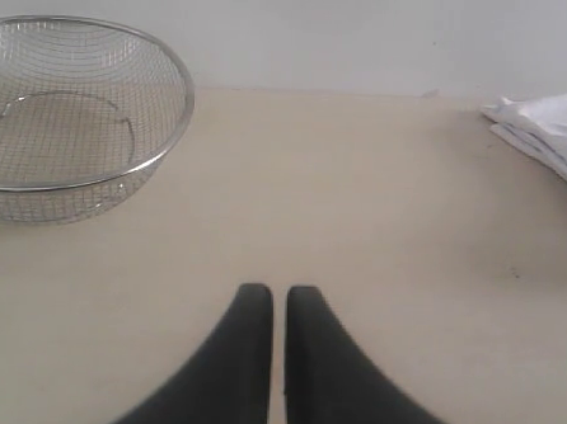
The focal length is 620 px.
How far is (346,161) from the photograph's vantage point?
1.965 feet

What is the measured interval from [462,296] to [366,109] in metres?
0.316

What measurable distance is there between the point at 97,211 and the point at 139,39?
22.8 cm

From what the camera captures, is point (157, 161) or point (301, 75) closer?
point (157, 161)

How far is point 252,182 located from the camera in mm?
547

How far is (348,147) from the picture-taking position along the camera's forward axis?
0.625 m

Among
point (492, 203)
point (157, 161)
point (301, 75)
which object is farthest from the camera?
point (301, 75)

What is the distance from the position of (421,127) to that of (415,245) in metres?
0.231

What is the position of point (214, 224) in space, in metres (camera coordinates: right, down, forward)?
(-0.054, 0.009, 0.488)

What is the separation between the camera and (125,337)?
1.247ft

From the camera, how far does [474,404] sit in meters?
0.370

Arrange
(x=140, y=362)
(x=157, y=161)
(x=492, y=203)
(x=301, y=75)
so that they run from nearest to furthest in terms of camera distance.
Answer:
(x=140, y=362) < (x=157, y=161) < (x=492, y=203) < (x=301, y=75)

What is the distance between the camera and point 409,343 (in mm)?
404

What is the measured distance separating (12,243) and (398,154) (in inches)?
14.36

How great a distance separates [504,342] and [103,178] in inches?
11.26

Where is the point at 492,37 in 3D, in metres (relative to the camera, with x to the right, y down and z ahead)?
(0.238, -0.199, 0.705)

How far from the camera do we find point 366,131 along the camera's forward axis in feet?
2.171

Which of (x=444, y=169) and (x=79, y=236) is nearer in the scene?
(x=79, y=236)

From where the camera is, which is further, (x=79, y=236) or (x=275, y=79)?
(x=275, y=79)

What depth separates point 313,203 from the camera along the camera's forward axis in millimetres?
529

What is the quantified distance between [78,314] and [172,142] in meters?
0.142

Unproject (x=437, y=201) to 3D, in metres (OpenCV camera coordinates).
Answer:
(0.138, -0.010, 0.557)

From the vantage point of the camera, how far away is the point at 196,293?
16.45 inches
